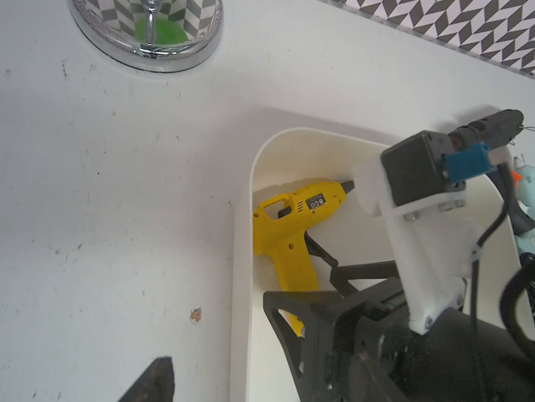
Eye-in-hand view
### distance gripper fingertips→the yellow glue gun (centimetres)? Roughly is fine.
about 19 centimetres

